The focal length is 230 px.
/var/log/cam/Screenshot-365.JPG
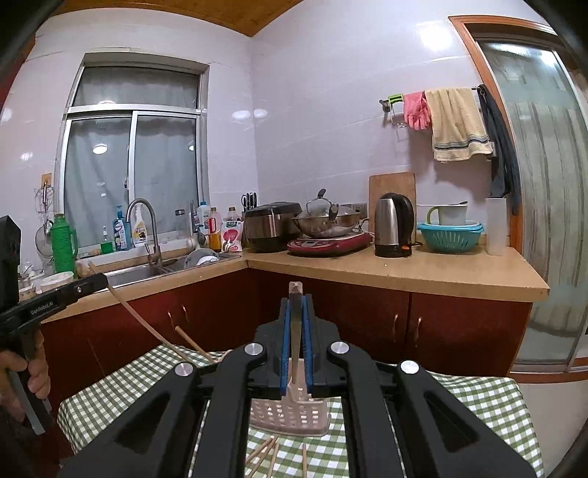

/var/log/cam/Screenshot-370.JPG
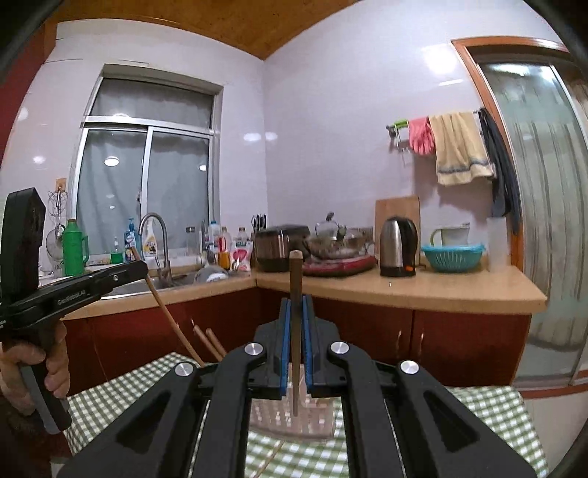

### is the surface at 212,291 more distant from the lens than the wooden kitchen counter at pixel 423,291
Yes.

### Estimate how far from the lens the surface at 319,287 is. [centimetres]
78.8

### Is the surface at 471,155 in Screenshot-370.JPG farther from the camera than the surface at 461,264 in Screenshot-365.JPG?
Yes.

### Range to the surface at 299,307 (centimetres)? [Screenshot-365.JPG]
11.0

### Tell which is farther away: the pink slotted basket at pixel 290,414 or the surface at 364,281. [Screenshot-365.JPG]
surface at 364,281

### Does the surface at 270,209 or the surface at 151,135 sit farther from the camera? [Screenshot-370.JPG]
surface at 270,209

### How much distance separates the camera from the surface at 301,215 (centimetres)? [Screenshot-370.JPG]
159.5

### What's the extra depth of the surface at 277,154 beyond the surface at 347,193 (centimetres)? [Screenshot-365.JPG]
31.3

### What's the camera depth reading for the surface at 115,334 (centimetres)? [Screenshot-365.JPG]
57.7

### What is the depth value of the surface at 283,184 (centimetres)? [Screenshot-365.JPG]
157.4

